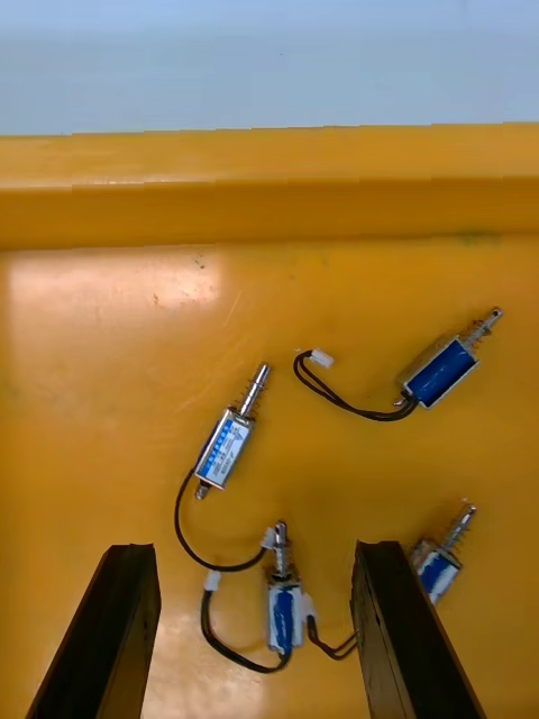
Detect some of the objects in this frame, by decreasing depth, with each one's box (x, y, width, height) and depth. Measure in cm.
1. yellow plastic tray: [0, 126, 539, 593], 18.7 cm
2. blue metal solenoid: [400, 308, 103, 101], 17.8 cm

